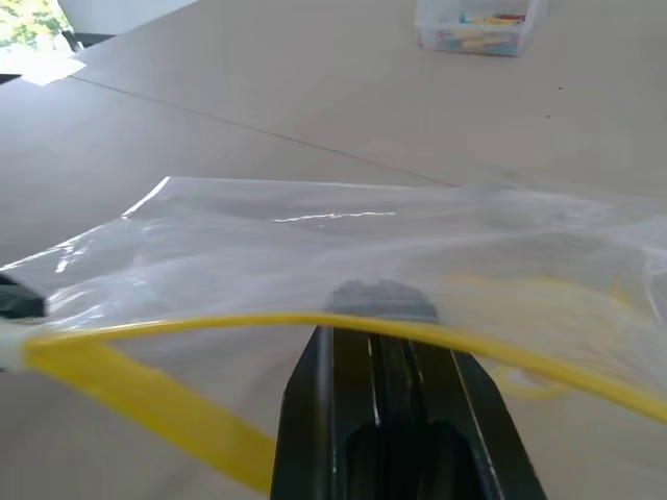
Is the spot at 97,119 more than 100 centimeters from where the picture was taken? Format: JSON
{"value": false}

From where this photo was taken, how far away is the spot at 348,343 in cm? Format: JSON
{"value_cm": 7.0}

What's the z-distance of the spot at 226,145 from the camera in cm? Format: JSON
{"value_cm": 31.1}

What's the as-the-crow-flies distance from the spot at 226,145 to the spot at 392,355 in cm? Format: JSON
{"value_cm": 27.6}

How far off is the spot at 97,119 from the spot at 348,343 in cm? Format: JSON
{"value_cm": 42.4}

